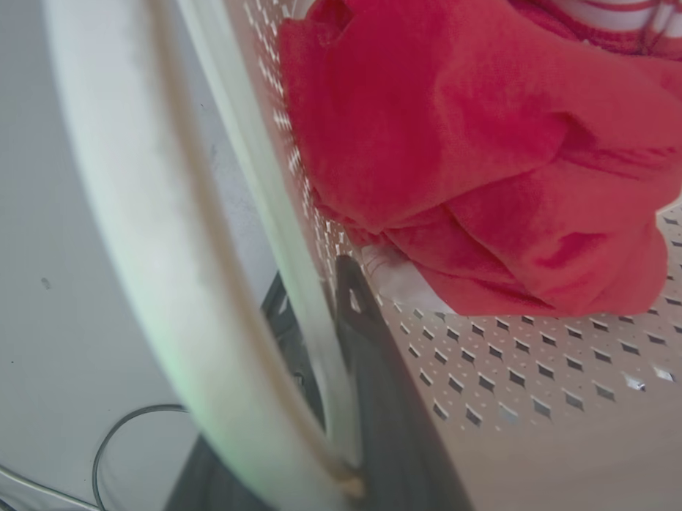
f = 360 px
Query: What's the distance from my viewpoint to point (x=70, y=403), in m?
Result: 0.41
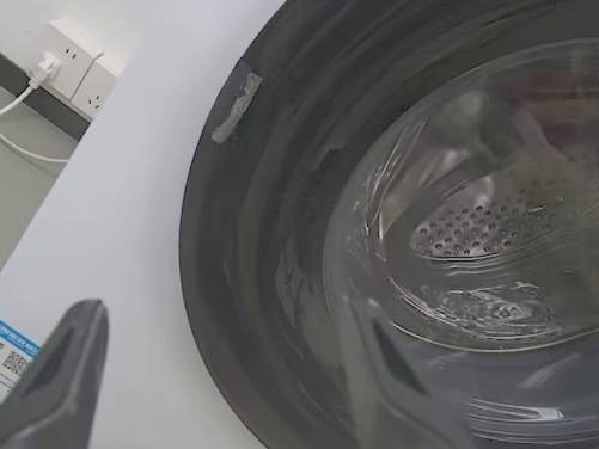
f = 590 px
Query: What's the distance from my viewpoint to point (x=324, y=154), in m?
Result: 0.39
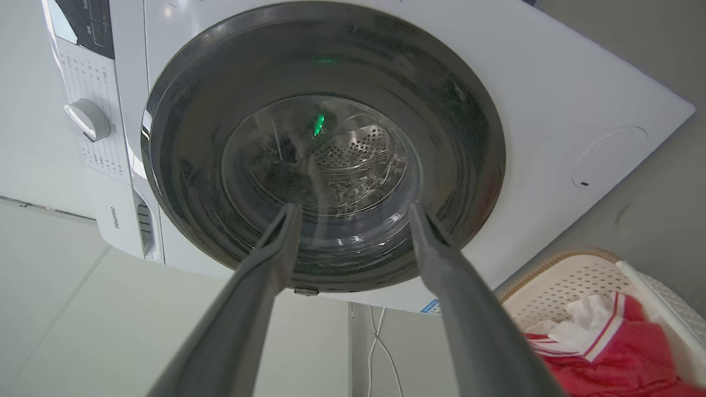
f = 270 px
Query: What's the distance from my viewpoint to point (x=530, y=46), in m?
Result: 0.30
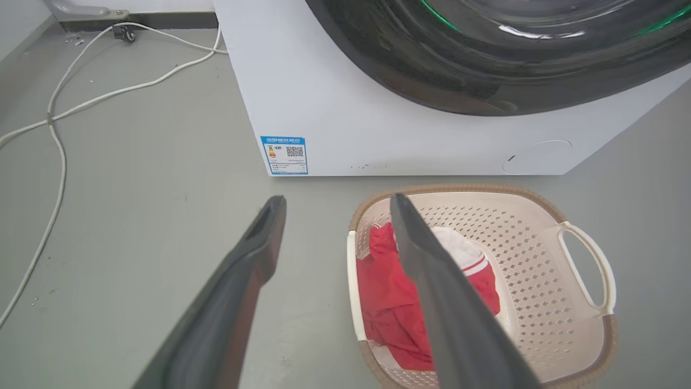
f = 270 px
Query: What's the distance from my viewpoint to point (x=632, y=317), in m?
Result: 0.42
